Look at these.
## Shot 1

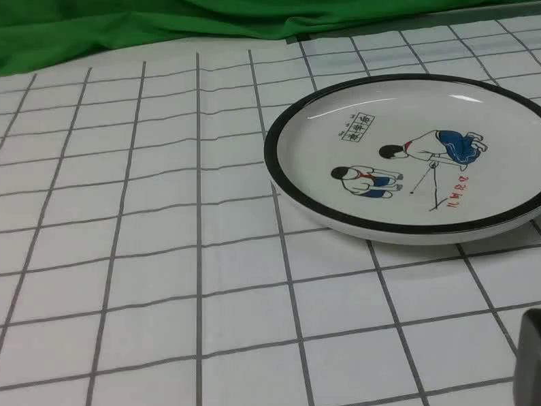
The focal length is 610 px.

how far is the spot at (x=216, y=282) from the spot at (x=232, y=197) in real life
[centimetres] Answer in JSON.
{"result_cm": 7.4}
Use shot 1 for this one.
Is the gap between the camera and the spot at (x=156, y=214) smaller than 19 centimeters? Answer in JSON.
{"result": false}
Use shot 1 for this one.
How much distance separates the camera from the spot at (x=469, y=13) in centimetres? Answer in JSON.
{"result_cm": 58.4}
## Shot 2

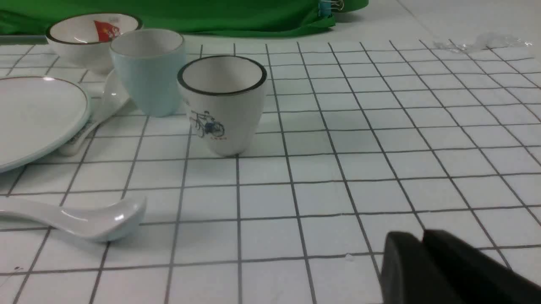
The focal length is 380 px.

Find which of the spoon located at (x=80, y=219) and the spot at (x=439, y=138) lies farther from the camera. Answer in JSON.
{"result": "spot at (x=439, y=138)"}
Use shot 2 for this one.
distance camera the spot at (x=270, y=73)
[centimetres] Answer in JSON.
{"result_cm": 49.9}
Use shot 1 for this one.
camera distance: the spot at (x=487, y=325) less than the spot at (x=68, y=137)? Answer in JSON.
{"result": true}
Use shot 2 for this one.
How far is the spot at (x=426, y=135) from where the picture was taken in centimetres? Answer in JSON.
{"result_cm": 39.5}
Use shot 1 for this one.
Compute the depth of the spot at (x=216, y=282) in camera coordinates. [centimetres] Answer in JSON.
{"result_cm": 32.5}
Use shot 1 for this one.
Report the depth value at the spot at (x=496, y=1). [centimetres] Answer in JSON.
{"result_cm": 59.9}
